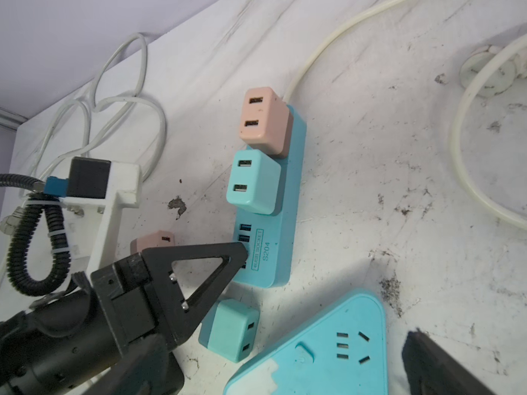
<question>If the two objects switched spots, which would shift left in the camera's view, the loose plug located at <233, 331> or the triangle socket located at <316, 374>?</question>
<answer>the triangle socket</answer>
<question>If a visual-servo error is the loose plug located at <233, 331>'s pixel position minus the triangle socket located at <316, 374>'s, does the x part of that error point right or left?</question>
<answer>left</answer>
